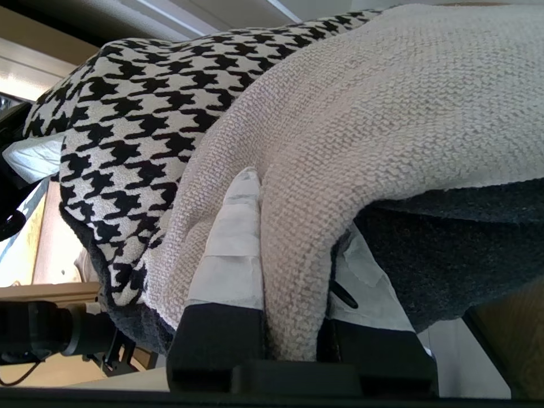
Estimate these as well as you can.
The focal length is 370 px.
- Say whether the point at (110, 132) sits closer to the lens than the point at (102, 35) does. (Y/N)
- Y
- Say whether the point at (261, 25) sits closer to the lens than the point at (98, 217) does. (Y/N)
- N
- Camera-to-point at (109, 170) range? Use mm. Tell me briefly.
- Estimated at 174 mm.
